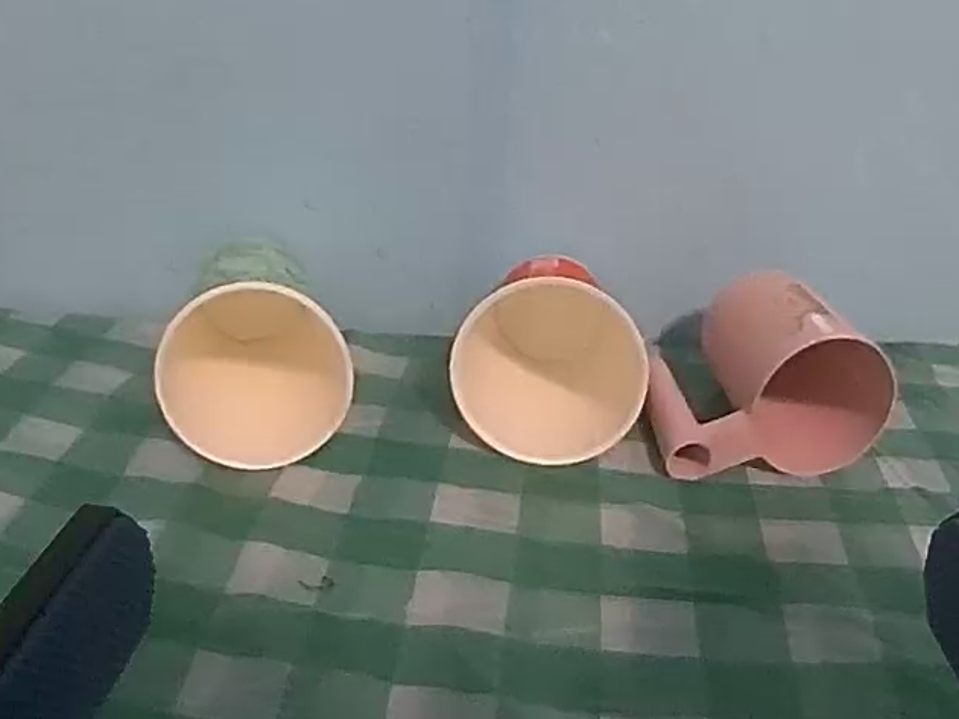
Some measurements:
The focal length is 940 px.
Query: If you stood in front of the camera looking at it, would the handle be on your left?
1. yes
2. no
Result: 1
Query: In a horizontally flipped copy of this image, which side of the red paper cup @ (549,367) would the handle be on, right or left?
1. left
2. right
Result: 1
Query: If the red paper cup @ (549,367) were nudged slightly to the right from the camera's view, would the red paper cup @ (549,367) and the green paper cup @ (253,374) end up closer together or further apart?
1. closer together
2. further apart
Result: 2
